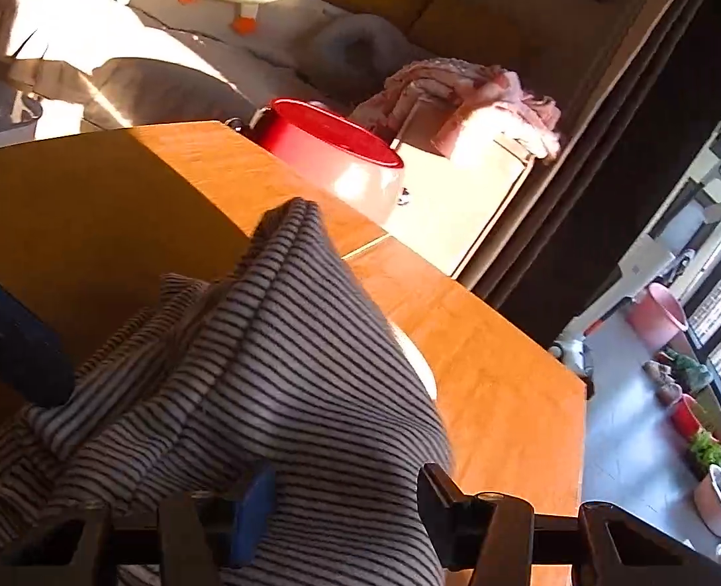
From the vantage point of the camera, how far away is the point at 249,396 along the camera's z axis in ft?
0.51

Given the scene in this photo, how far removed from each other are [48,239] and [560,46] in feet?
5.47

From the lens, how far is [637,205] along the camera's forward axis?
4.028ft

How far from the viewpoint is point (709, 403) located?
2.33 m

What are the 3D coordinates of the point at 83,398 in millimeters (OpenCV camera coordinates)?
(-102, 36, 159)

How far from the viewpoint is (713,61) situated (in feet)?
3.17

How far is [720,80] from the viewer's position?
100.9 centimetres

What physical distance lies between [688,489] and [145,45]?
100.94 inches

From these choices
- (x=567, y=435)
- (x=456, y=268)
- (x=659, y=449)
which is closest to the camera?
(x=567, y=435)

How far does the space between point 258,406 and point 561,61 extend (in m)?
1.70

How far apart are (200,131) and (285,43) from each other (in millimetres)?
1149

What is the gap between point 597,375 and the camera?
2.07m

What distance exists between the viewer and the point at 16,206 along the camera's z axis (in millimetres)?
285

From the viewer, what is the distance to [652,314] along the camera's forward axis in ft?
10.02

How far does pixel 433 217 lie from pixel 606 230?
648 mm

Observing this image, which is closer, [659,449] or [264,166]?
[264,166]

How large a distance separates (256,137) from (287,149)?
0.06 meters

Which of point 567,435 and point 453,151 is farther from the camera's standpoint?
point 453,151

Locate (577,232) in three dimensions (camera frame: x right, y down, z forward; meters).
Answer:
(0.585, -0.178, 1.248)

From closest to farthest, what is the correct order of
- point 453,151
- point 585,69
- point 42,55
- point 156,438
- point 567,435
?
point 156,438 < point 567,435 < point 453,151 < point 42,55 < point 585,69

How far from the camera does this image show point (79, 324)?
238 millimetres

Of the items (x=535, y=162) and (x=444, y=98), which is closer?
(x=444, y=98)

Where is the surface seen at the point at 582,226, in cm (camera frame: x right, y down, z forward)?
(59.6, -19.2, 123.9)
